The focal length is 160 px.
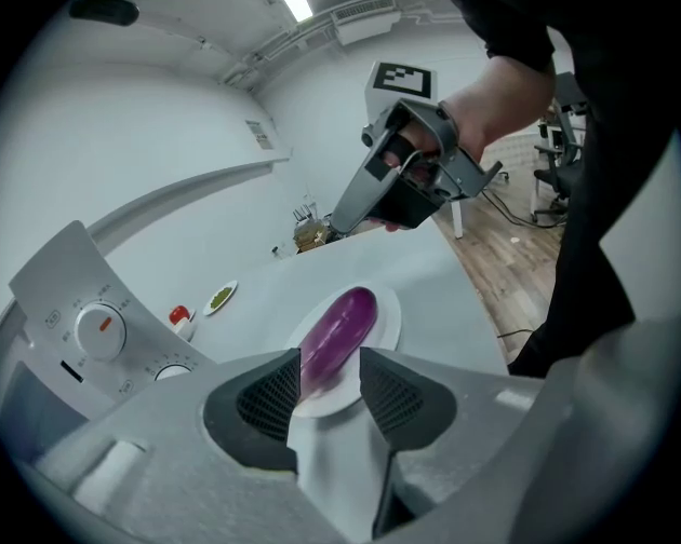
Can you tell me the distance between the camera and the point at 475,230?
3.715 feet

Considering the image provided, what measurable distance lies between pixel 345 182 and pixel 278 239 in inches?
68.81

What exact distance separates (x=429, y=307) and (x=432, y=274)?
51 millimetres

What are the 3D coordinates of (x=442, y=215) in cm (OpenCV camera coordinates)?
(109.3, -59.9, 152.9)

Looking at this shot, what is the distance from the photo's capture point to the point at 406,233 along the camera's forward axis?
11.66 inches

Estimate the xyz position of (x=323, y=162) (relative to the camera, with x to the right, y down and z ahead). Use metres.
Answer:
(-0.310, -2.075, 2.716)

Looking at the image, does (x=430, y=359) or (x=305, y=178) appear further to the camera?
(x=305, y=178)

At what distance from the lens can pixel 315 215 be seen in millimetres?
3127

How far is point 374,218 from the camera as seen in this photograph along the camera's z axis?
0.166 m

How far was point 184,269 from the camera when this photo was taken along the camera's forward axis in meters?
0.937

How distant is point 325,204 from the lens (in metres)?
3.243

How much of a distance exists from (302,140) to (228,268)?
2730 mm

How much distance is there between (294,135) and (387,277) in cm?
353.9

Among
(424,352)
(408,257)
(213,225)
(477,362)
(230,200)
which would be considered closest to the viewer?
(477,362)

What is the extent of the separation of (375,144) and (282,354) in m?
0.172

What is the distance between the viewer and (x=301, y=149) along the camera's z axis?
262.4 centimetres

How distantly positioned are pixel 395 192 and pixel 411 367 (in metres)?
0.160

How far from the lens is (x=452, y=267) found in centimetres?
19.0

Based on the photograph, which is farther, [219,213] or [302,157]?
[302,157]

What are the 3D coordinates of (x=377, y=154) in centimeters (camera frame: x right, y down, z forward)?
(3.1, -9.6, 11.5)

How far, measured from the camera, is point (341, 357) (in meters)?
0.143

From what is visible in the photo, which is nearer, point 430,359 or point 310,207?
point 430,359

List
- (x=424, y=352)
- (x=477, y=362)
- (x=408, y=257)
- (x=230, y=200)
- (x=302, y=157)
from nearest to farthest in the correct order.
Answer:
(x=477, y=362)
(x=424, y=352)
(x=408, y=257)
(x=230, y=200)
(x=302, y=157)
